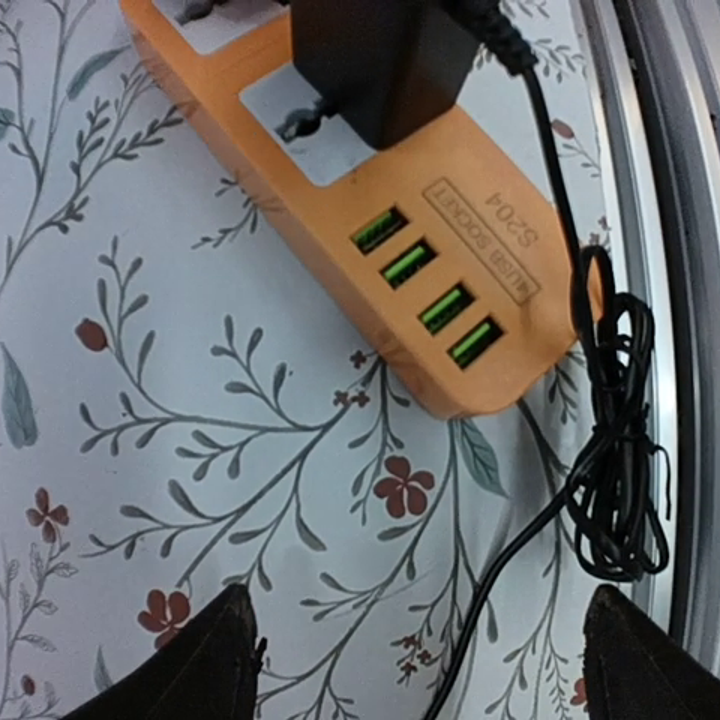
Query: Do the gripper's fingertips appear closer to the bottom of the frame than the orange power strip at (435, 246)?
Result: yes
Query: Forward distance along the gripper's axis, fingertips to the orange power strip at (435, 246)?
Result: 4.4 cm
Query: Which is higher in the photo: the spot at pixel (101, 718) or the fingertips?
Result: the fingertips
